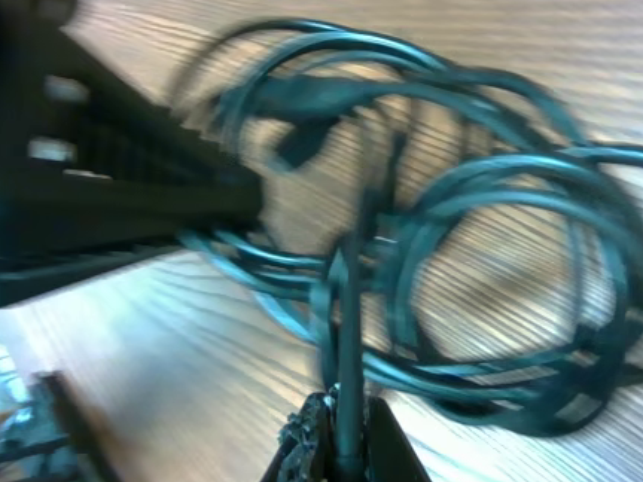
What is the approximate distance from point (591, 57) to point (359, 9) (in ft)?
0.52

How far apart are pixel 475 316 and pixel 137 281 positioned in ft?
1.01

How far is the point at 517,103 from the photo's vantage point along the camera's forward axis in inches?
9.32

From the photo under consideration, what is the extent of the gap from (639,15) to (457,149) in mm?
102

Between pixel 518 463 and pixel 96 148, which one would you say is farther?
pixel 518 463

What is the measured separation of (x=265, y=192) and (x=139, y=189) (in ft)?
0.14

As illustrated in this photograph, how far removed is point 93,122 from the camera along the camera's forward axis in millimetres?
140

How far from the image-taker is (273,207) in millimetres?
343

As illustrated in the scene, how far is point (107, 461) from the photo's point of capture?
1.376 feet

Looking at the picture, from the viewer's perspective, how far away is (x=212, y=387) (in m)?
0.35

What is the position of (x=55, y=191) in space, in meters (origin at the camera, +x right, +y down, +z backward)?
(-0.058, -0.011, -0.110)

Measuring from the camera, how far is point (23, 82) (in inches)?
4.65

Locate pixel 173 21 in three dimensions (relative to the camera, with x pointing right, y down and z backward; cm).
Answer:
(-14.0, -21.0, -47.3)

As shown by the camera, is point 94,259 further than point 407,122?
No

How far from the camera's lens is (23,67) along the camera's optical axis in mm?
120

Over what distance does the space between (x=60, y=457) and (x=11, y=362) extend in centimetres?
22.4

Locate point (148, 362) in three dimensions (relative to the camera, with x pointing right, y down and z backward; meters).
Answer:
(-0.141, 0.100, -0.407)

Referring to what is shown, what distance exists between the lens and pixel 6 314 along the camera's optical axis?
60.4cm

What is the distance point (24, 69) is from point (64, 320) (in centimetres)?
44.9

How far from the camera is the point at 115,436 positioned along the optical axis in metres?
0.42

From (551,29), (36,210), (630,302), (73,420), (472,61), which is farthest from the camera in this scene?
(73,420)

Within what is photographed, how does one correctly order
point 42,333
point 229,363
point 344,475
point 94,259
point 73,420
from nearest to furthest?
point 344,475
point 94,259
point 229,363
point 73,420
point 42,333

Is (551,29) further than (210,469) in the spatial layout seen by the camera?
No
